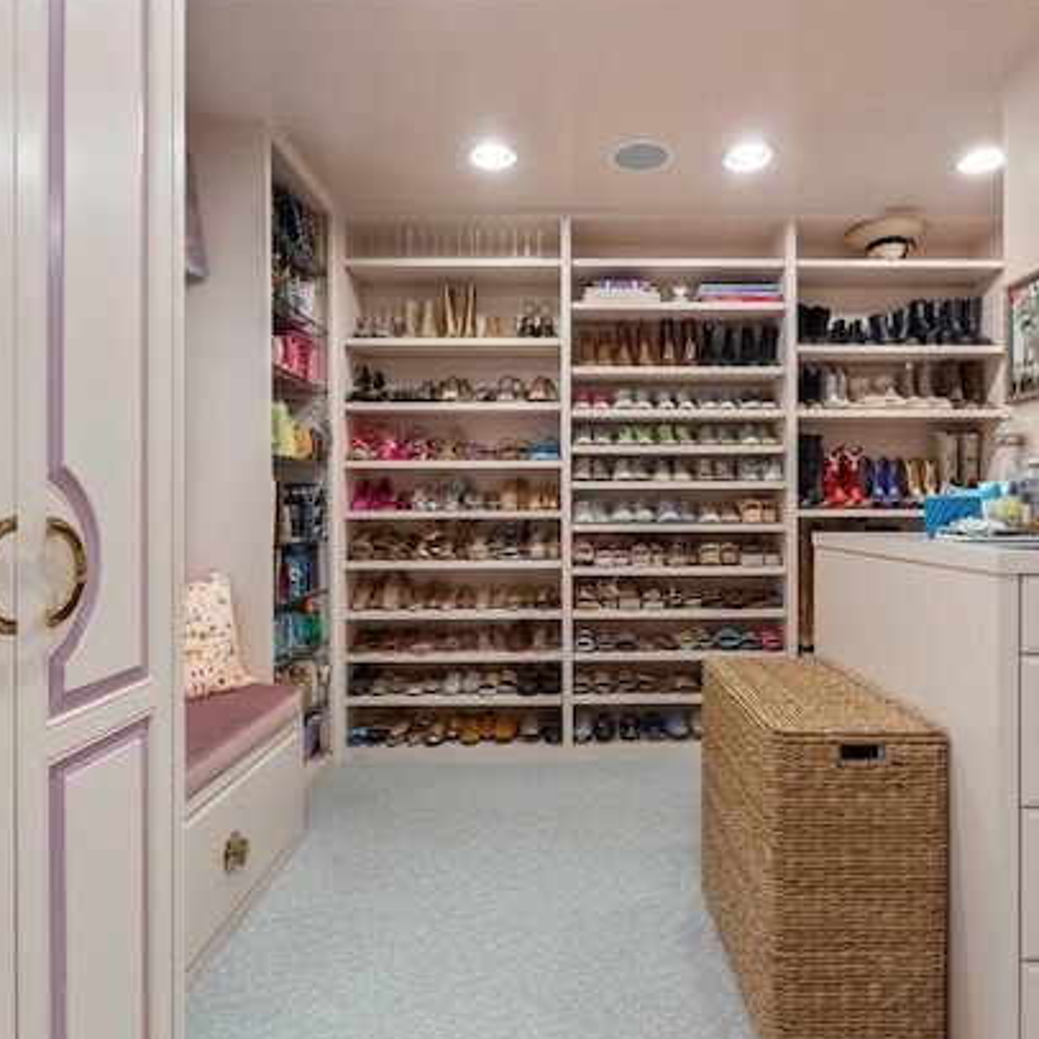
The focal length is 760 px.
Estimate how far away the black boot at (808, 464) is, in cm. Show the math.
Edge pixels: (810, 433), (808, 506)
Real span ~ 32.9 cm
Apparent span = sqrt((810 - 808)**2 + (506 - 433)**2) = 73 px
Distance from the camera = focal length * real span / apparent span = 760 * 32.9 / 73 = 342.5 cm
